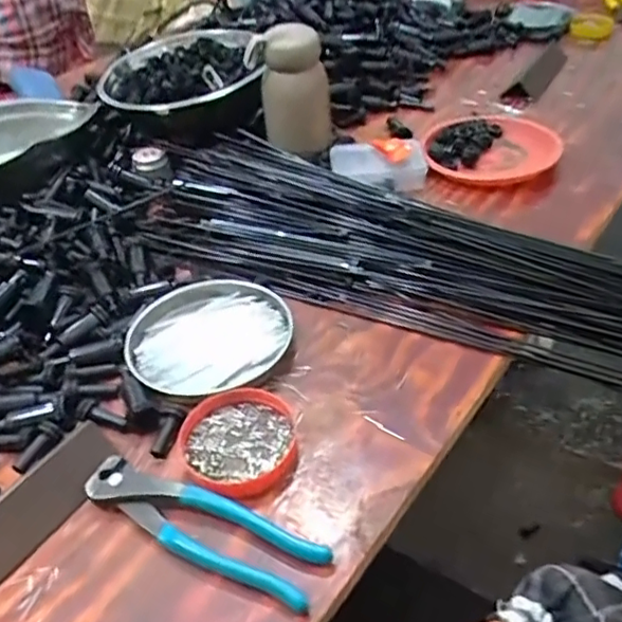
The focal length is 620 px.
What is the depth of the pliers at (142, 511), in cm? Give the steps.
Opposite edges: (84, 490), (307, 597)
Actual size across the line of sight ≈ 15.2 cm
Size in the image = √((307 - 84)² + (597 - 490)²) = 247 px
Distance = focal length × actual size / size in the image = 620 × 15.2 / 247 = 38.2 cm
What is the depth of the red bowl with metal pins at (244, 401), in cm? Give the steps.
Opposite edges: (177, 442), (298, 442)
Actual size across the line of sight ≈ 8.3 cm
Size in the image = 298 - 177 = 121 px
Distance = focal length × actual size / size in the image = 620 × 8.3 / 121 = 42.5 cm
